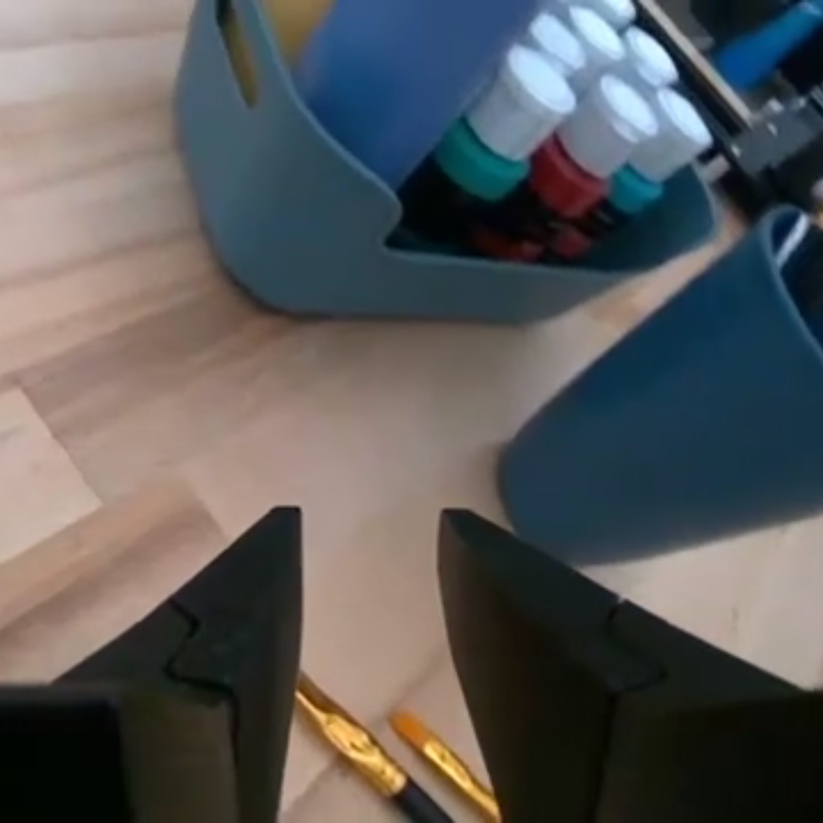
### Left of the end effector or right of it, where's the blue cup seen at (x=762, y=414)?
right

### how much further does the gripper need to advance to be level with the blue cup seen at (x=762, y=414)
0.085 m

